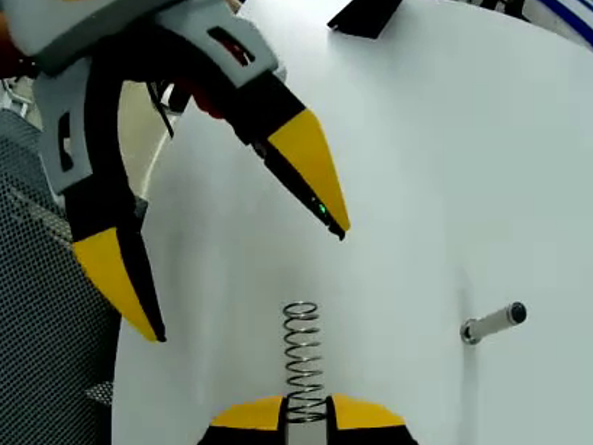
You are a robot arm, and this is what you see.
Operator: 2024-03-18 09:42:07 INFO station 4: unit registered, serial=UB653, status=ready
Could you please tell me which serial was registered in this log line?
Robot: UB653
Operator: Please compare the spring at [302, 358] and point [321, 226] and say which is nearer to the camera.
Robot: The spring at [302, 358].
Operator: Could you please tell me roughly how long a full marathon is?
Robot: About 42.2 kilometres
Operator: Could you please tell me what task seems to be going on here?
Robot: A gripper with yellow tips seems to be handling a metal spring, perhaps to place it on the upright pin.
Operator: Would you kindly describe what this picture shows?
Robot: It shows a white table with a coiled metal spring between yellow-and-black gripper tips at the bottom, a small silver cylinder with a dark end on the right, and another yellow-tipped gripper at the upper left.
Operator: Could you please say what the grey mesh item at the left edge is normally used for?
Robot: It looks like part of a chair, which is normally used for sitting on.
